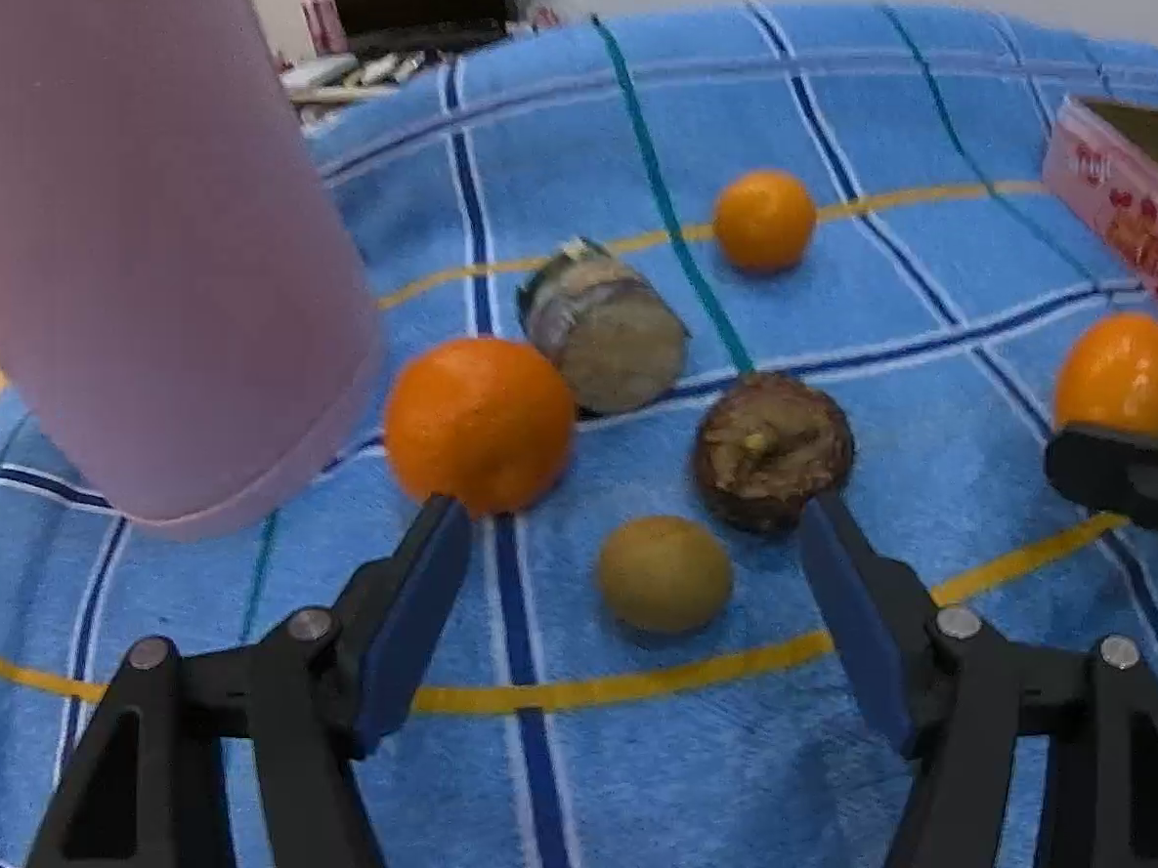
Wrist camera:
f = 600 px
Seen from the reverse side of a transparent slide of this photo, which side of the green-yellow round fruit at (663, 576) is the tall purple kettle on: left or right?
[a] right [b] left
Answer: [a] right
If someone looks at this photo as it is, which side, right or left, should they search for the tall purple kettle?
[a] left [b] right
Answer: [a] left
